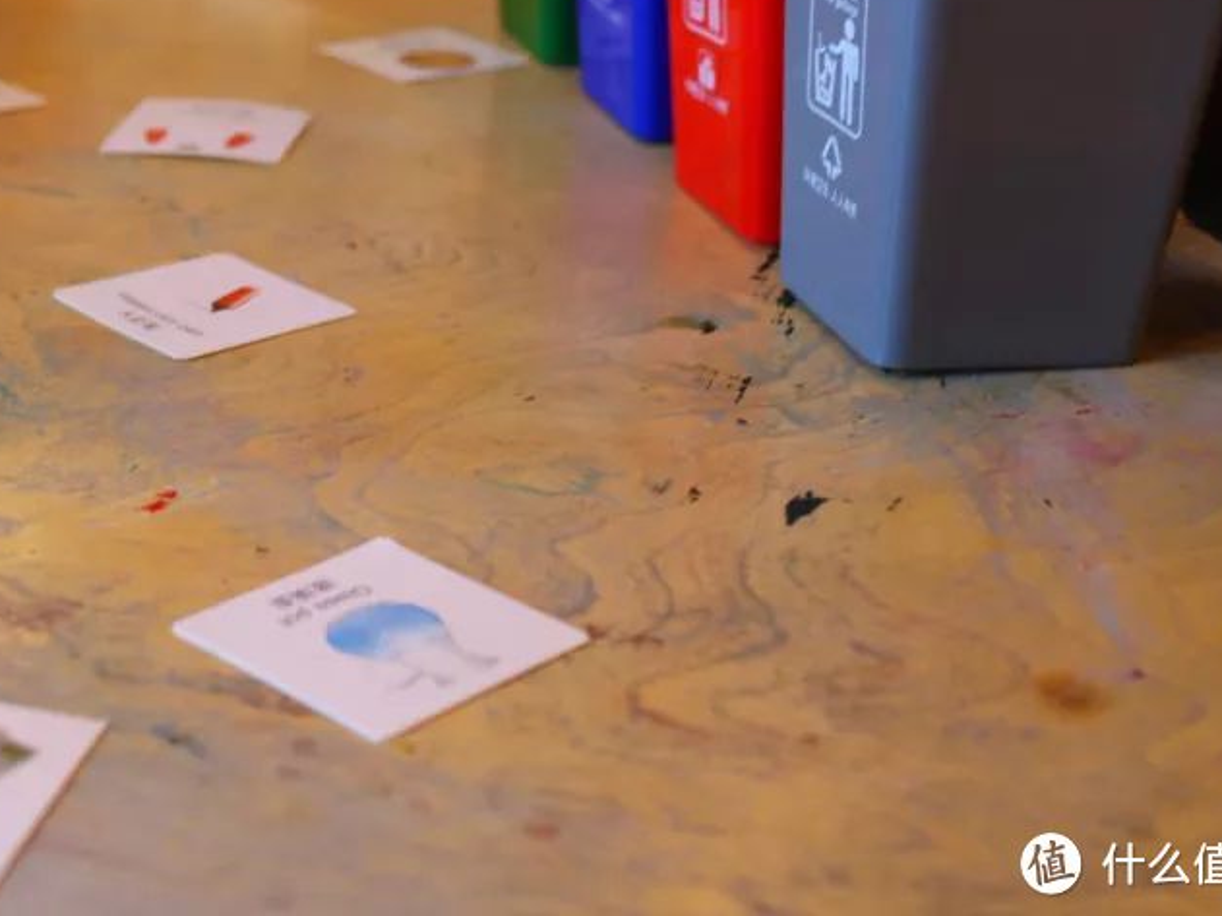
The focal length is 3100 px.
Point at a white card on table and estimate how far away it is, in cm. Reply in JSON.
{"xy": [380, 638], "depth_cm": 58.2}
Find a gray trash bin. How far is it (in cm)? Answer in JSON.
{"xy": [998, 68], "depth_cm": 66.3}
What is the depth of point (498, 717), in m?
0.562
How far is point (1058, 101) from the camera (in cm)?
66.9
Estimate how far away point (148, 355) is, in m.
0.699
